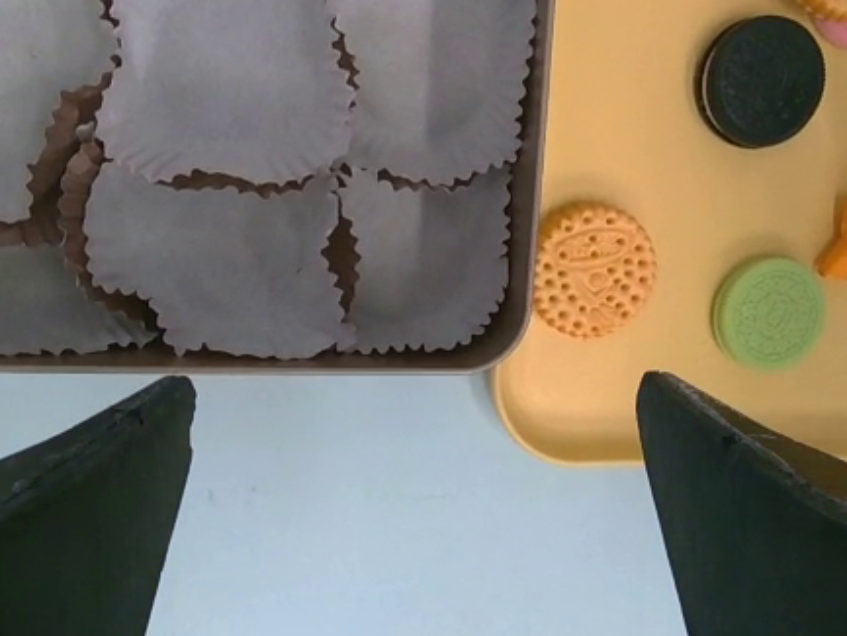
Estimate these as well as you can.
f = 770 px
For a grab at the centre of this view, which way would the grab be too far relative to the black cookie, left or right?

left

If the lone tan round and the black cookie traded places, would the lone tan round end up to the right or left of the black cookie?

right

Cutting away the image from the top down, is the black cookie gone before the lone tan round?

yes

